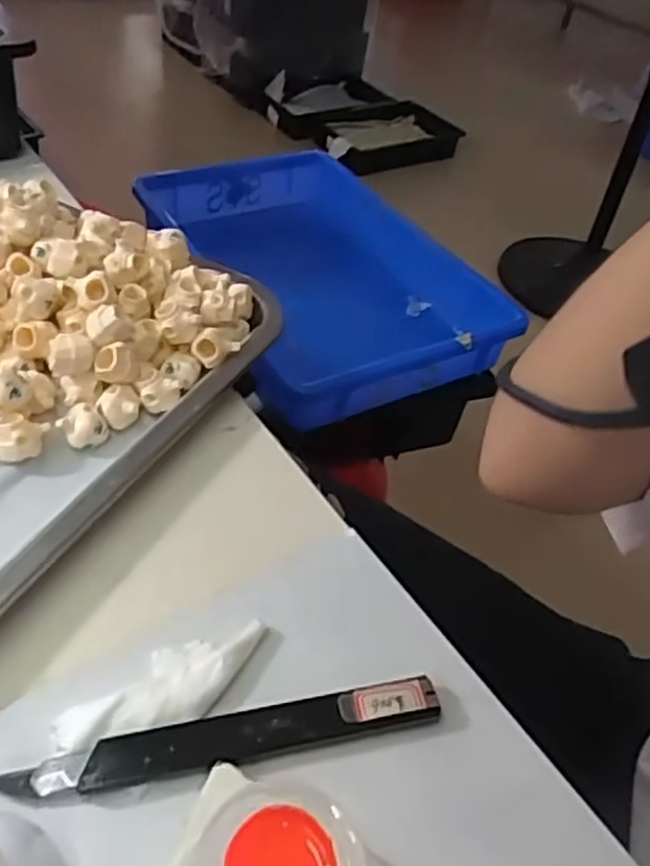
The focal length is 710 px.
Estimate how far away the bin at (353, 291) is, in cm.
72.2
